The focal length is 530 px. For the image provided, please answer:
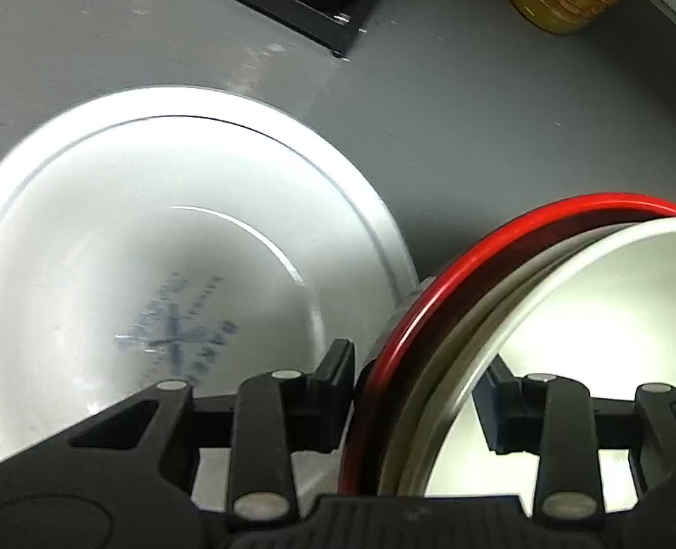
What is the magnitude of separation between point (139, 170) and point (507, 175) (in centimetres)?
21.0

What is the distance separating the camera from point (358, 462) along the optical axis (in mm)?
132

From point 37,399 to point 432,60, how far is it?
0.283m

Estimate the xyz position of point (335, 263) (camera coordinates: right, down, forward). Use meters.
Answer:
(-0.001, -0.005, 0.228)

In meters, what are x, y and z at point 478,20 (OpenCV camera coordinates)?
(0.093, -0.175, 0.320)

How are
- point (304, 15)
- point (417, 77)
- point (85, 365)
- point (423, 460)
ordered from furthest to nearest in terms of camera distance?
point (417, 77) → point (304, 15) → point (85, 365) → point (423, 460)

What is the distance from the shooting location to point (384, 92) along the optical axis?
0.285 metres

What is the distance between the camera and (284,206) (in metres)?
0.227

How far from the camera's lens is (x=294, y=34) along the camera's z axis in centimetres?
27.2

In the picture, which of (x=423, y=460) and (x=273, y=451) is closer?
(x=273, y=451)

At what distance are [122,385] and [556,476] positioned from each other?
19.0 cm

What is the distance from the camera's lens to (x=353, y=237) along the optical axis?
22.3cm

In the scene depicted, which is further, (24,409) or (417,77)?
(417,77)

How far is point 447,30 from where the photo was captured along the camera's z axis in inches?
12.16

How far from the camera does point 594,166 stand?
0.330 m

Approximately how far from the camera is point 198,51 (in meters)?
0.253

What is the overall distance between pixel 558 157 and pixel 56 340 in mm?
311

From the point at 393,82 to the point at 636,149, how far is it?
0.686 ft

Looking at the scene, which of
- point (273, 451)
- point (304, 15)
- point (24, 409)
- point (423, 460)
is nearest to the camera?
point (273, 451)

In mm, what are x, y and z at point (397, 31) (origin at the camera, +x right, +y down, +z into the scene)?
(34, -149, 296)

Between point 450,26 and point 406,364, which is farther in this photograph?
point 450,26

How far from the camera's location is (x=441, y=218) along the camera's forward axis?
0.281 meters

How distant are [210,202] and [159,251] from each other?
0.103 ft
